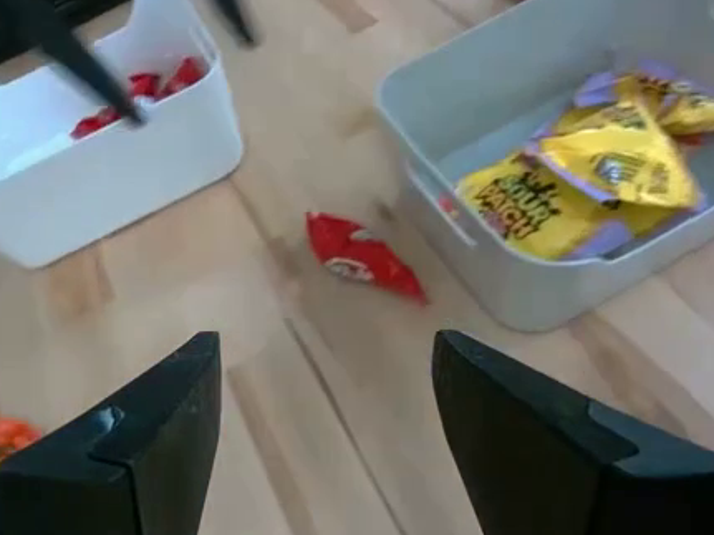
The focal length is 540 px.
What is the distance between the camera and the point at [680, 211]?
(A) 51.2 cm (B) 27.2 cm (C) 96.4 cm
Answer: B
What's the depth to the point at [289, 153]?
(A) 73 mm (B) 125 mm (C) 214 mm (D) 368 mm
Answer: D
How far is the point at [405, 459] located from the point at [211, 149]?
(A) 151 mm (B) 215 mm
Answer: B
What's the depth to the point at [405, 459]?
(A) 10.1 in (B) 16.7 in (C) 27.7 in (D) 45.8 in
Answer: A
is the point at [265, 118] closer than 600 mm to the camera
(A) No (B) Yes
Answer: B
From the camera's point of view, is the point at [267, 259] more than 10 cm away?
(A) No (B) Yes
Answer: B
